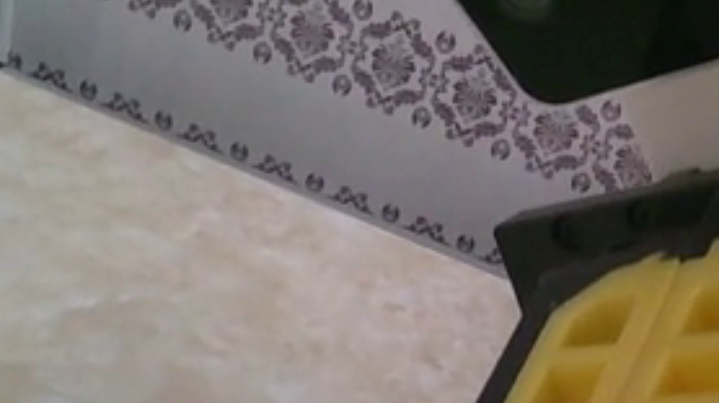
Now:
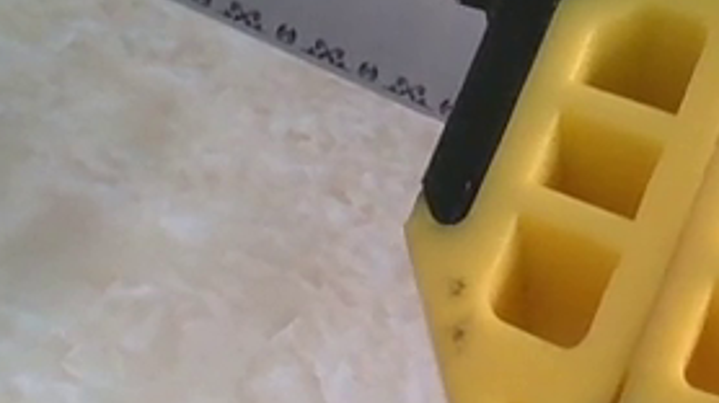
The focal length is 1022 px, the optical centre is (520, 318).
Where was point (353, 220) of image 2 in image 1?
[442, 384]
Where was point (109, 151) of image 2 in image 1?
[225, 327]
